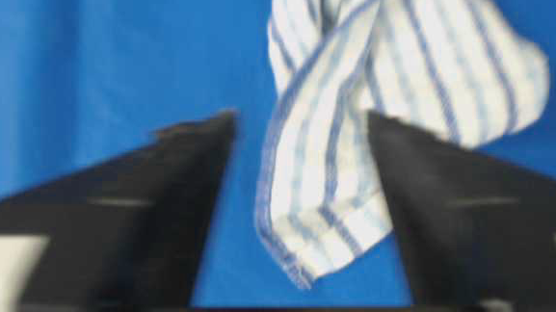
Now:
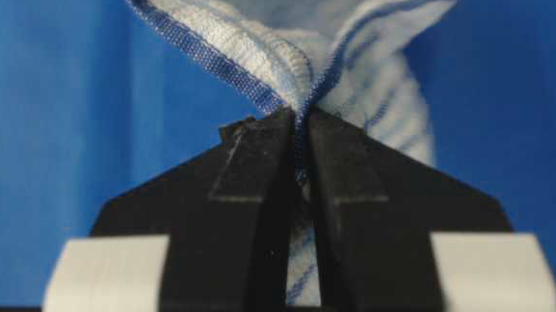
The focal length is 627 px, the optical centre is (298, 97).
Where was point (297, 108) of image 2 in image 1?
moved
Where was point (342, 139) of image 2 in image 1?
on the gripper
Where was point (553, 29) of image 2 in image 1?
out of view
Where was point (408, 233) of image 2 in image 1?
on the gripper
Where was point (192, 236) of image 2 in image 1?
on the gripper
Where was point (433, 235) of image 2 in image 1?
on the gripper
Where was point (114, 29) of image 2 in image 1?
out of view
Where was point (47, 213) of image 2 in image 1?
out of view
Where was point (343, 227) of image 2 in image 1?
on the gripper
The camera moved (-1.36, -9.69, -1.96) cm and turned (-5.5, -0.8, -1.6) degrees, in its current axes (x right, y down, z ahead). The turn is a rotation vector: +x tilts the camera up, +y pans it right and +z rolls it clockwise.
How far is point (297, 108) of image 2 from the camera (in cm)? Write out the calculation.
Match in image 1: it moved, so can't triangulate
Estimated depth: about 14.5 cm
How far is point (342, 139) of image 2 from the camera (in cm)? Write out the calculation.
Match in image 1: it moves with the camera, so can't triangulate
Estimated depth: about 12.2 cm
